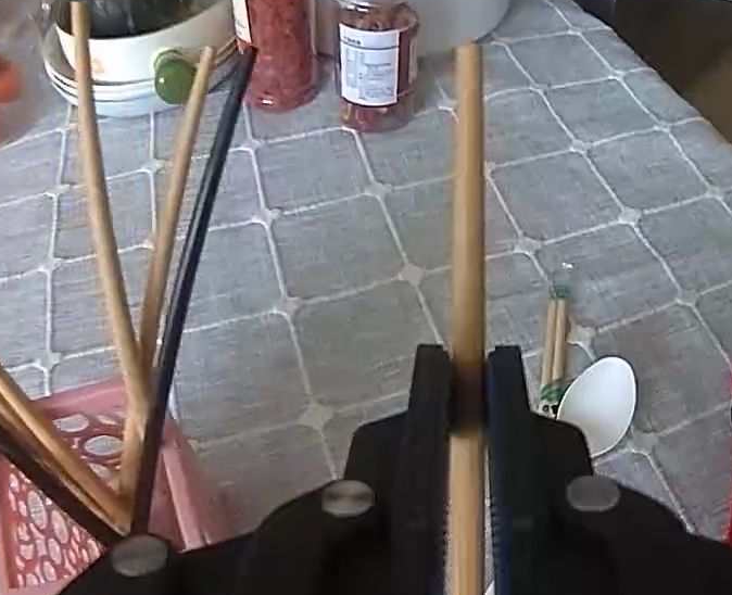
### Which one is farther, camera-wise: the pink basket @ (57, 521) or point (698, 307)?
Point (698, 307)

### From where the camera stands, is the single wooden chopstick @ (466, 212) or the white spoon @ (600, 402) closer?
The single wooden chopstick

### i need the depth for point (66, 108)
19.2 inches

